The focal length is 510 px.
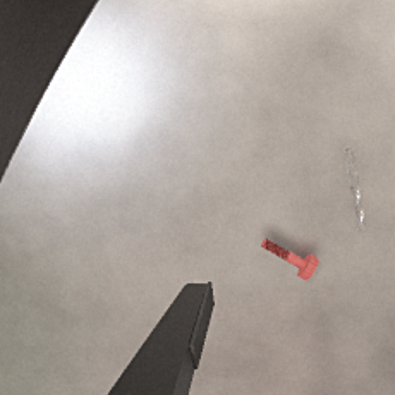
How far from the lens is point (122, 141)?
37.1cm

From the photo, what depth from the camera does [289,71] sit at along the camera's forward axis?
1.075ft

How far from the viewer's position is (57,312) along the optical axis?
0.447m

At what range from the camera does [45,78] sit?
4.406 ft

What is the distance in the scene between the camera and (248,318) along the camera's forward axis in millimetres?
411

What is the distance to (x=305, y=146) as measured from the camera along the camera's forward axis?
1.134 ft

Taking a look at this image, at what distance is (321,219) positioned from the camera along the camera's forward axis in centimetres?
36.4
